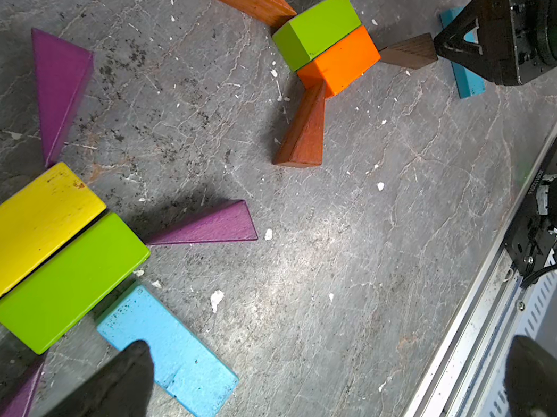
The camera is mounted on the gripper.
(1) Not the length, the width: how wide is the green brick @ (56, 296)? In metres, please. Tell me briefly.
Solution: The physical width of the green brick @ (56, 296) comes out to 0.029 m.
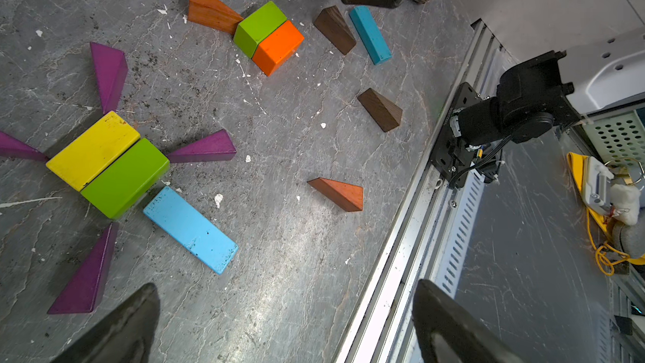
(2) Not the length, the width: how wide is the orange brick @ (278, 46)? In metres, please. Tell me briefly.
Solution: The physical width of the orange brick @ (278, 46) comes out to 0.032 m.
